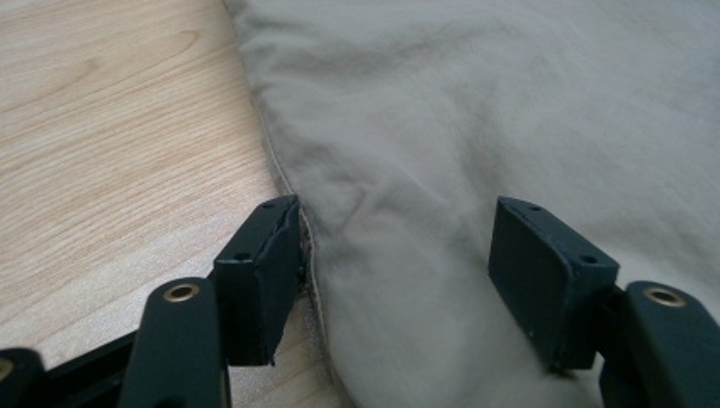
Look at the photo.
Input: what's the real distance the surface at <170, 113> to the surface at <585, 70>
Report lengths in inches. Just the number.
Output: 6.4
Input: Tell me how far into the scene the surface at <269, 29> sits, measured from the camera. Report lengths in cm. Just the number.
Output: 14.3
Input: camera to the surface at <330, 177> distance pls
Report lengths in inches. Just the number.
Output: 4.0
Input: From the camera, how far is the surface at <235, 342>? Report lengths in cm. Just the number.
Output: 7.0
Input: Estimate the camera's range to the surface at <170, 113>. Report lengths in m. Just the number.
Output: 0.138
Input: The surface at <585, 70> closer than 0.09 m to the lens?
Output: no
